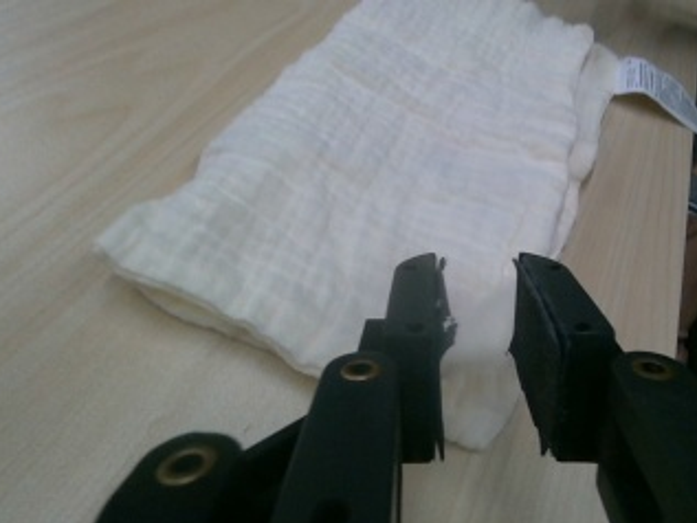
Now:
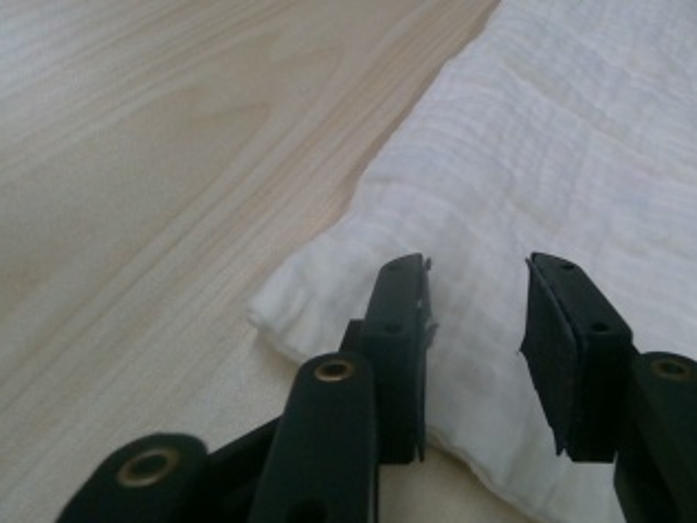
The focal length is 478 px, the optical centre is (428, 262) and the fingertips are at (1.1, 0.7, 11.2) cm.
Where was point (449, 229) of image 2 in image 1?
[267, 182]
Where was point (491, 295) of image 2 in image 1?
[302, 230]
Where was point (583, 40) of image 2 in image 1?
[409, 47]
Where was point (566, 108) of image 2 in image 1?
[384, 97]
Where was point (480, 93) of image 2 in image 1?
[306, 86]
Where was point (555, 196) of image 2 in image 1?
[366, 159]
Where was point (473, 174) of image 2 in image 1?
[289, 143]
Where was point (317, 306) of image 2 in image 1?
[149, 238]
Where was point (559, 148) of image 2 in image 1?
[375, 125]
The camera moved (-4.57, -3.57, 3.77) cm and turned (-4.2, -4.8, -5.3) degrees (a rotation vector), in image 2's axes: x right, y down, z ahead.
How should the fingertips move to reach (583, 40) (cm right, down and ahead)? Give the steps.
Same point in image 1: (409, 47)
Lens distortion: small
Without the rotation = (409, 47) rotated by (4.2, 4.8, 5.3) degrees = (471, 4)
Disparity in x = 471 − 583 = -112 px
Pixels from centre = 471 − 428 = 43 px
Depth = (focal length × move right − pixels from centre × move ahead) / disparity = (478 × (-4.57) − 43 × 3.77) / (-112) = (-2184.46 − 162.11) / (-112) = -2346.57 / (-112) = 21.0 cm
Right of the camera = (x − centre x) × depth / focal length = (583 − 428) × 21.0 / 478 = 6.8 cm
Down from the camera = (y − centre y) × depth / focal length = (40 − 262) × 21.0 / 478 = -9.8 cm
Offset = (right, down, depth) − fingertips = (6.8, -9.8, 21.0) − (1.1, 0.7, 11.2) = (5.7, -10.5, 9.8) cm
Between the fingers? no
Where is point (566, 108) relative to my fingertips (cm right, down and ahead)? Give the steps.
Same point in image 1: (384, 97)
Lens distortion: small
Without the rotation = (384, 97) rotated by (4.2, 4.8, 5.3) degrees = (441, 56)
Disparity in x = 441 − 566 = -125 px
Pixels from centre = 441 − 428 = 13 px
Depth = (focal length × move right − pixels from centre × move ahead) / disparity = (478 × (-4.57) − 13 × 3.77) / (-125) = (-2184.46 − 49.01) / (-125) = -2233.47 / (-125) = 17.9 cm
Right of the camera = (x − centre x) × depth / focal length = (566 − 428) × 17.9 / 478 = 5.2 cm
Down from the camera = (y − centre y) × depth / focal length = (108 − 262) × 17.9 / 478 = -5.8 cm
Offset = (right, down, depth) − fingertips = (5.2, -5.8, 17.9) − (1.1, 0.7, 11.2) = (4.1, -6.5, 6.7) cm
Between the fingers? no
